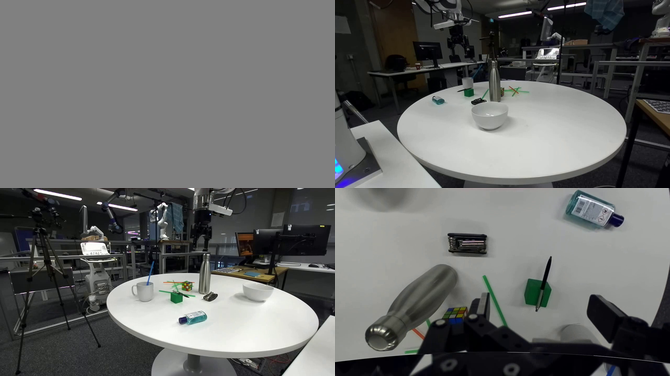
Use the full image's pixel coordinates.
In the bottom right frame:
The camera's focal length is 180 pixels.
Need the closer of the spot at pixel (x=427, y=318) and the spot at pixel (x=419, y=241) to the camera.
spot at pixel (x=427, y=318)
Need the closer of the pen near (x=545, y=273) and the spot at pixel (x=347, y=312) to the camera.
pen near (x=545, y=273)
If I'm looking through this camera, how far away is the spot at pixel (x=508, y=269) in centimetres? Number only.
44.9
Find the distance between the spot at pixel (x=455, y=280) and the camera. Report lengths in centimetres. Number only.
44.1
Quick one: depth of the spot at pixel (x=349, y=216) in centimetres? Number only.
42.2
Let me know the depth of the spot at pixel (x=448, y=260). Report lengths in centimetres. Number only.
44.8
